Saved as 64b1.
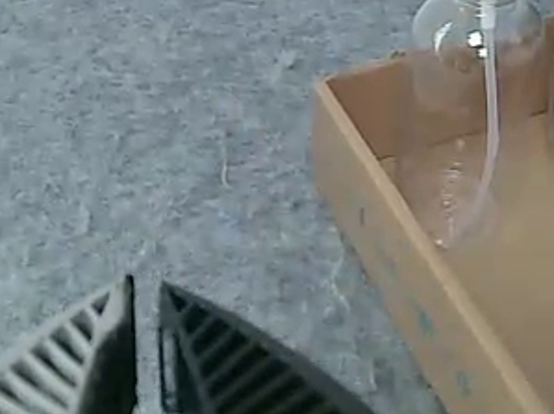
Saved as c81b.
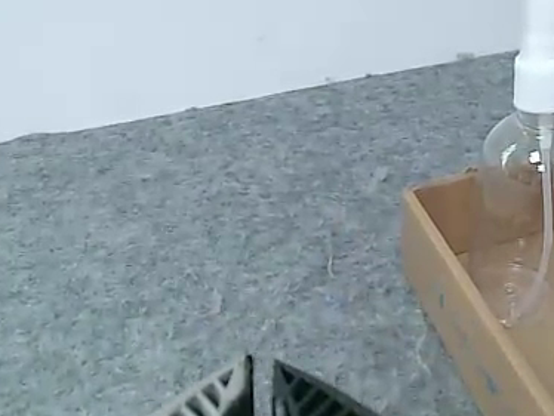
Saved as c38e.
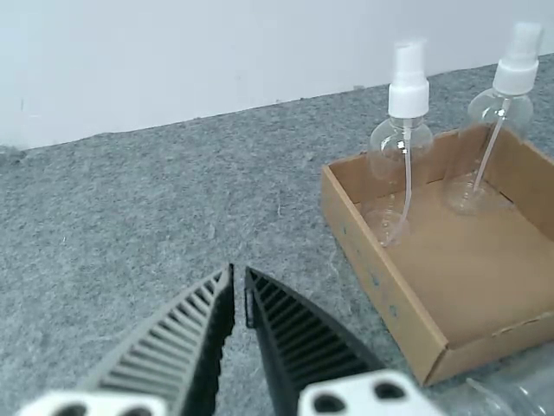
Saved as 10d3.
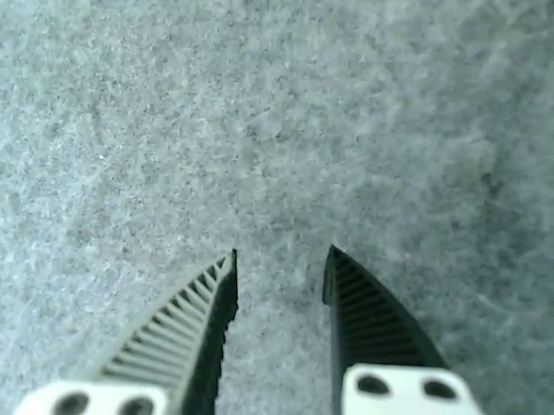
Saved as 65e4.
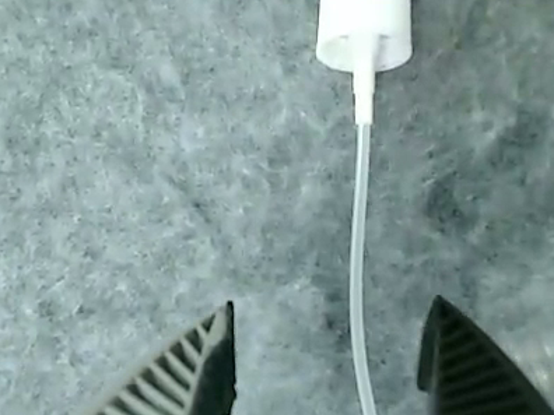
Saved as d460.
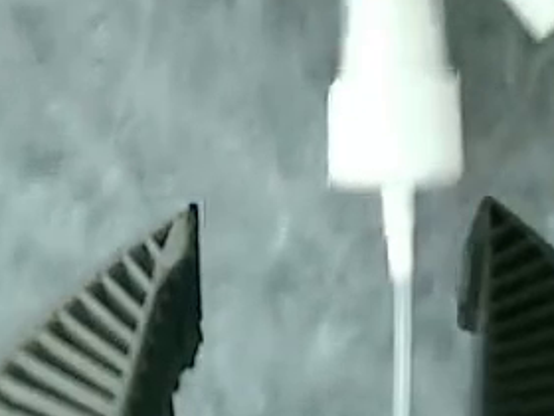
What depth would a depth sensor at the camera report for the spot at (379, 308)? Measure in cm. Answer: 15.9 centimetres
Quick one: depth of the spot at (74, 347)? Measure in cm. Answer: 10.3 centimetres
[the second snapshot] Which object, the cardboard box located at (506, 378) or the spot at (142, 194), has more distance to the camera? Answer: the spot at (142, 194)
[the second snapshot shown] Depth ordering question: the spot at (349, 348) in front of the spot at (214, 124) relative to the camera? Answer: yes
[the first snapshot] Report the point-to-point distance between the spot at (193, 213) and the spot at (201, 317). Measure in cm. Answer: 16.9 centimetres
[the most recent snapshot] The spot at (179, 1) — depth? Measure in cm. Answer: 14.6 centimetres
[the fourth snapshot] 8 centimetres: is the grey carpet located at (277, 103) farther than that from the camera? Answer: yes
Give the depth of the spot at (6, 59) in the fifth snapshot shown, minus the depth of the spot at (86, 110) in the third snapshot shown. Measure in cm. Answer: -21.2 centimetres
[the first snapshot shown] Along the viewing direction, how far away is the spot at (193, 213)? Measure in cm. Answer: 28.8 centimetres
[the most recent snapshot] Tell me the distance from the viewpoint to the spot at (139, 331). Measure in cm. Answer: 10.5 centimetres
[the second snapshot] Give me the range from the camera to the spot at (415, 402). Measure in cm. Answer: 25.0 centimetres
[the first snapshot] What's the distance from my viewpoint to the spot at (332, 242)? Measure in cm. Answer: 28.6 centimetres
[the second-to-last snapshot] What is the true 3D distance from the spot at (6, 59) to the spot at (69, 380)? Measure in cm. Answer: 7.9 centimetres
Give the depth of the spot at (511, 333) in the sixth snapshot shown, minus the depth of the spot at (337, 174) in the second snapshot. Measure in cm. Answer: -22.6 centimetres
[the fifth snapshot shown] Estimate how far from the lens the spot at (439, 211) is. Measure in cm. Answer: 14.7 centimetres
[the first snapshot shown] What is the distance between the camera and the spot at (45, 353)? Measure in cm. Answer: 10.6 centimetres
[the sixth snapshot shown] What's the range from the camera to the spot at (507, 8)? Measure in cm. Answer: 14.6 centimetres
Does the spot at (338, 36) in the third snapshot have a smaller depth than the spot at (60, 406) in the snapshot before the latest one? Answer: no
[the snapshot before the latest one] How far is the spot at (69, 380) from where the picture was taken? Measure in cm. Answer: 15.3 centimetres
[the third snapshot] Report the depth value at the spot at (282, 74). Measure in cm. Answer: 38.7 centimetres
